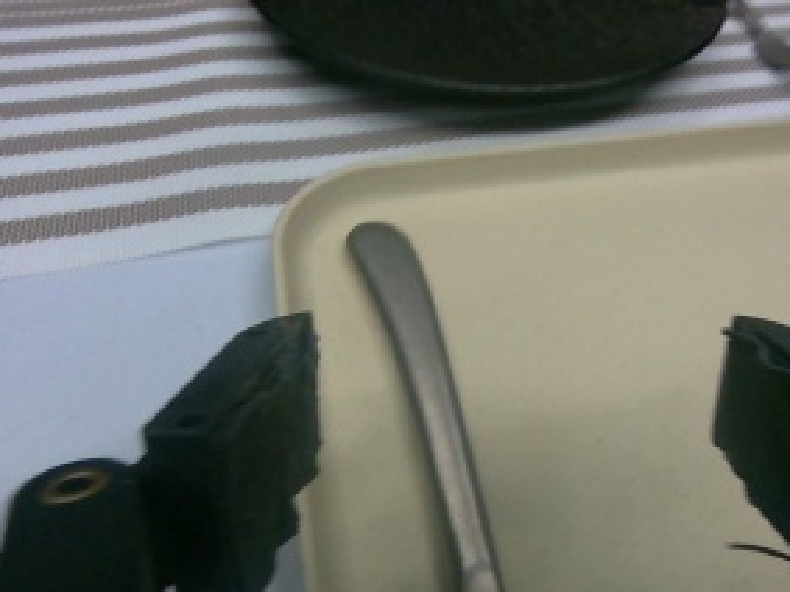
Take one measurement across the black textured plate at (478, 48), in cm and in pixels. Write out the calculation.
Real span ≈ 14.9 cm
Opposite edges: (300, 48), (702, 48)
Span in pixels = 702 - 300 = 402 px
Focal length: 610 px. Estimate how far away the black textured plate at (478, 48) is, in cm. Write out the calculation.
Depth = focal length × real span / span in pixels = 610 × 14.9 / 402 = 22.6 cm
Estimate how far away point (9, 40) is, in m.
0.245
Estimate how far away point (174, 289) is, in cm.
17.3
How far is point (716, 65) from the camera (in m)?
0.267
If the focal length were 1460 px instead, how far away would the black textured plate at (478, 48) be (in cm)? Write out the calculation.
Depth = focal length × real span / span in pixels = 1460 × 14.9 / 402 = 54.1 cm
